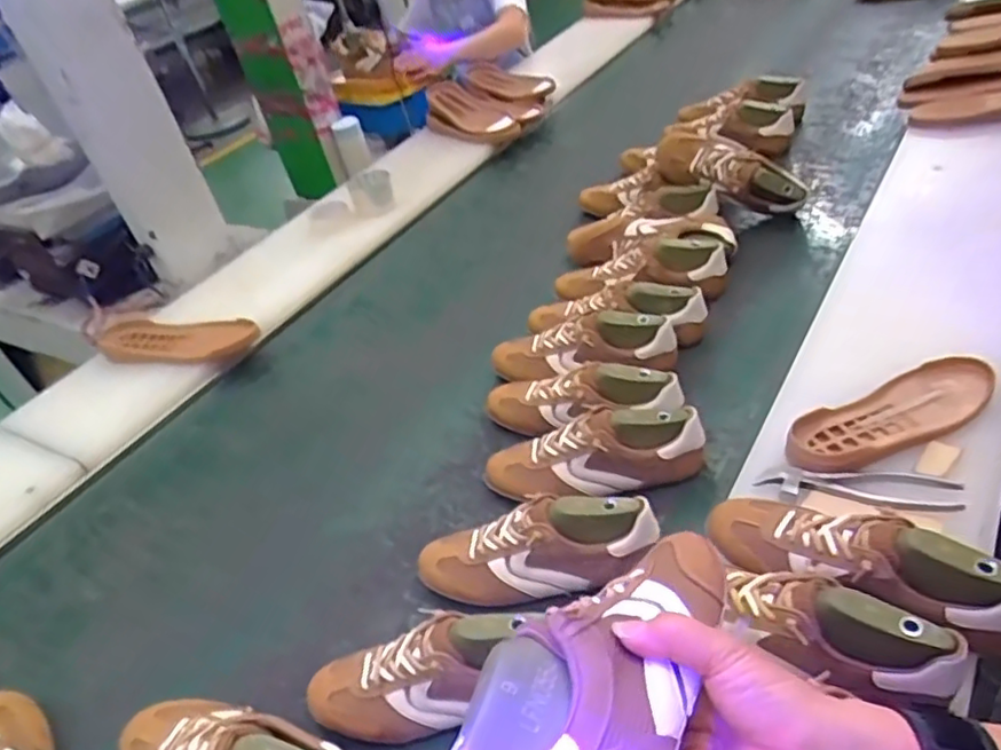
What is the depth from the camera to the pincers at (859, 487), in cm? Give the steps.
Edge pixels: (754, 483), (962, 500)
Actual size across the line of sight ≈ 21.4 cm
Size in the image = √((962 − 754)² + (500 − 483)²) = 209 px
Focal length ≈ 710 px
Distance = focal length × actual size / size in the image = 710 × 21.4 / 209 = 72.7 cm
